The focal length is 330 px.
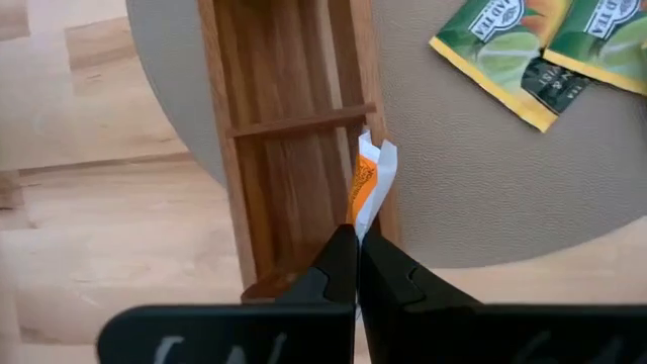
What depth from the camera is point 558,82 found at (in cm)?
16.3

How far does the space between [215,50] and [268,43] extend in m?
0.043

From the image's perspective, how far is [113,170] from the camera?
22.8 centimetres

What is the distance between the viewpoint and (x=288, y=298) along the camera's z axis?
0.061 m

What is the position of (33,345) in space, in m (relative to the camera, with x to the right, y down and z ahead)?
(-0.235, 0.129, 0.261)

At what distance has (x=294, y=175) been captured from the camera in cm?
19.2

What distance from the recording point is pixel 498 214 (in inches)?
7.09

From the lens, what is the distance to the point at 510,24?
0.532 ft

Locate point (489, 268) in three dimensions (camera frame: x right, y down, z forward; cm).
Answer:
(9.3, 4.7, 18.4)

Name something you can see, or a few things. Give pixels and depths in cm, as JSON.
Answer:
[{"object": "slatted wooden tray", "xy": [284, 121], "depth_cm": 15.7}, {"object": "thin orange-and-white paper sachet", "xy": [369, 182], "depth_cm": 10.4}]

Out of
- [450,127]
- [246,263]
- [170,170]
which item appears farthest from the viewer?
[170,170]

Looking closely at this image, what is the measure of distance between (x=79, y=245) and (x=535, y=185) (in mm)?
307

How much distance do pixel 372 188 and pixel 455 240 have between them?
108mm

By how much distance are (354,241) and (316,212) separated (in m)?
0.103

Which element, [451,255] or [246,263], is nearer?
[246,263]

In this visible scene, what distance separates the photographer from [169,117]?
0.214m

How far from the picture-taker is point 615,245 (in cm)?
17.0

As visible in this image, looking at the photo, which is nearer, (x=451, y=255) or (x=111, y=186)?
(x=451, y=255)
